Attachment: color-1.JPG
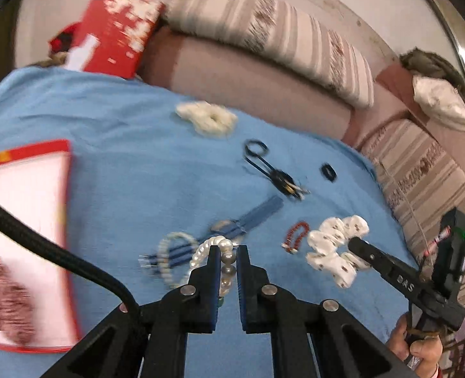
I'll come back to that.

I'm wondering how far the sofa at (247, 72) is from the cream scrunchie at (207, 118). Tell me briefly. That's roughly 248 mm.
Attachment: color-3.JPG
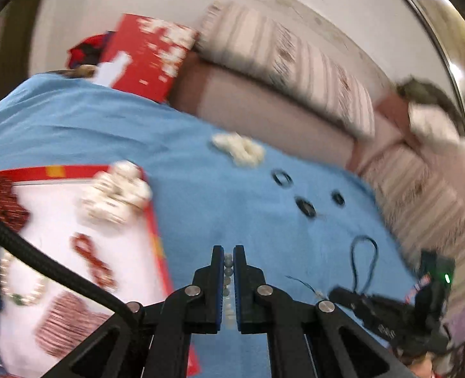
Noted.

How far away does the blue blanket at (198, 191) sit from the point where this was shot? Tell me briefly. 316 mm from the camera.
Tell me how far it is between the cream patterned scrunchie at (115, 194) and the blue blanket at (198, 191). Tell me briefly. Approximately 140 mm.
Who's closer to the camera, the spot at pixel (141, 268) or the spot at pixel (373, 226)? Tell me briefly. The spot at pixel (141, 268) is closer.
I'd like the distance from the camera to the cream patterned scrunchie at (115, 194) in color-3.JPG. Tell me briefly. Maybe 203 mm.
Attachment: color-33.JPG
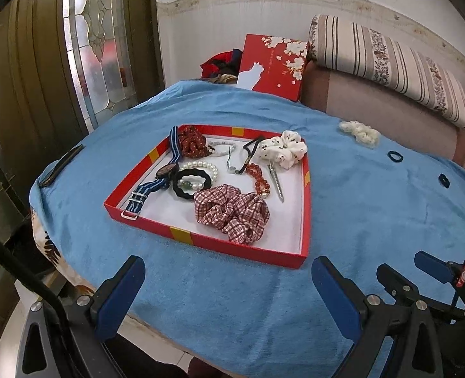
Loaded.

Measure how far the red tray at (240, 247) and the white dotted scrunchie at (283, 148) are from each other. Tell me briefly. Roughly 188 mm in a straight line.
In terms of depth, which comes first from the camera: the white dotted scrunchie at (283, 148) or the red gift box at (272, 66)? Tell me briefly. The white dotted scrunchie is closer.
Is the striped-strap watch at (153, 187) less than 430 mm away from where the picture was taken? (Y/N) Y
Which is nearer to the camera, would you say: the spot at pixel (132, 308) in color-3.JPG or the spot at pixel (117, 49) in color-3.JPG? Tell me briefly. The spot at pixel (132, 308) in color-3.JPG is in front.
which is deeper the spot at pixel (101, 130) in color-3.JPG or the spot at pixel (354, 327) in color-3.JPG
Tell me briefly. The more distant is the spot at pixel (101, 130) in color-3.JPG.
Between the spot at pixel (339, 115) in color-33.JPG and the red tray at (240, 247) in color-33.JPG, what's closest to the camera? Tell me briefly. The red tray at (240, 247) in color-33.JPG sits closer.
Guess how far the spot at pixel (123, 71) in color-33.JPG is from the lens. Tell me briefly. Close to 807 mm.
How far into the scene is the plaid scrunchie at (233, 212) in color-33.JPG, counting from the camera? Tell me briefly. Approximately 219 mm.
